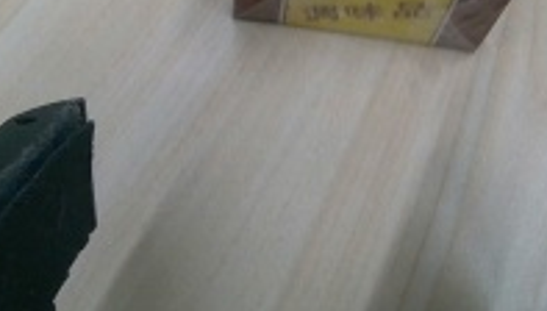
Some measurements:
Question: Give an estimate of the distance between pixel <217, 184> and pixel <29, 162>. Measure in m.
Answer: Somewhere around 0.055 m.

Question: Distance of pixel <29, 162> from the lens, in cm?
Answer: Looks like 7.5 cm.

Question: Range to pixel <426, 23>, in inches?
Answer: The depth is 5.3 in.

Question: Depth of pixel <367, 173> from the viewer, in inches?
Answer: The depth is 5.1 in.

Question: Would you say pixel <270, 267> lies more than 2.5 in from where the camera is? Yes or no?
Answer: Yes.

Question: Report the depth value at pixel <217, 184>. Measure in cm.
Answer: Approximately 12.6 cm.

